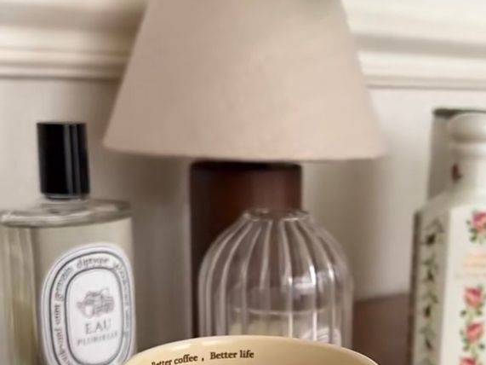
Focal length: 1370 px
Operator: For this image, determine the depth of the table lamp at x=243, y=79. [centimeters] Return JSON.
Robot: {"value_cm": 68.9}
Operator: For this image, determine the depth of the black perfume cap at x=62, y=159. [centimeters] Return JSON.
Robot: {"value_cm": 62.4}
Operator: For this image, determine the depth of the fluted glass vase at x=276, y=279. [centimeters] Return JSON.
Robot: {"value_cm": 70.7}
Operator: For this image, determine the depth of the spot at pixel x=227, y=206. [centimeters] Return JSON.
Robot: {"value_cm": 74.3}
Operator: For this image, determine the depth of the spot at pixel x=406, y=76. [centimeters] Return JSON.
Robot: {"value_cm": 93.7}
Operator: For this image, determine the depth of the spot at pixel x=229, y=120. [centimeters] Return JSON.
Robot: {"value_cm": 68.8}
